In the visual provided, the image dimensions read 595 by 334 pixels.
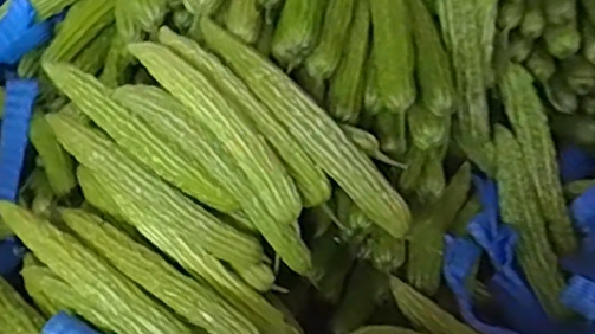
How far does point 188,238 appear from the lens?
819 millimetres

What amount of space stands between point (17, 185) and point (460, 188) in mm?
670

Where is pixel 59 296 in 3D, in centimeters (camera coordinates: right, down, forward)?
(-29.5, 16.0, 81.2)

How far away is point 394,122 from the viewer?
932 mm

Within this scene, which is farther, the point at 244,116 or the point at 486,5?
the point at 486,5

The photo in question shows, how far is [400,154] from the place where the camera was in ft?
2.935

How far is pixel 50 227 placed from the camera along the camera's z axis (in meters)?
0.792

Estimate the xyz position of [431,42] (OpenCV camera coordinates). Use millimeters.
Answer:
(166, -158, 956)

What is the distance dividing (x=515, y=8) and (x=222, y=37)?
0.439 metres

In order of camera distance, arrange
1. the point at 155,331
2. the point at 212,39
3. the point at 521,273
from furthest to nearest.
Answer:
the point at 521,273
the point at 212,39
the point at 155,331

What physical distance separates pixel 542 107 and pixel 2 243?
2.653 feet

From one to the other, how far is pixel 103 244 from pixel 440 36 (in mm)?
533

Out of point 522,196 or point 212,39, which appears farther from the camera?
point 522,196

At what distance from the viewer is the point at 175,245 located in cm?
82.7

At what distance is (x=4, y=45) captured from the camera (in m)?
1.071

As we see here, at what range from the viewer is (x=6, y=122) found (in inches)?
39.07

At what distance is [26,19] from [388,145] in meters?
0.601

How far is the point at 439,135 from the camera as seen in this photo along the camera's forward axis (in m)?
0.899

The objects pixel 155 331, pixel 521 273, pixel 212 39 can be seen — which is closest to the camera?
pixel 155 331

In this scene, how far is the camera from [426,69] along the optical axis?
0.919 meters

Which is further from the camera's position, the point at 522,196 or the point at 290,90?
the point at 522,196

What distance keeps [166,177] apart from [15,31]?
44.8 centimetres

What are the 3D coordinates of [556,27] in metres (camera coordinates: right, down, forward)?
(0.361, -0.194, 1.092)
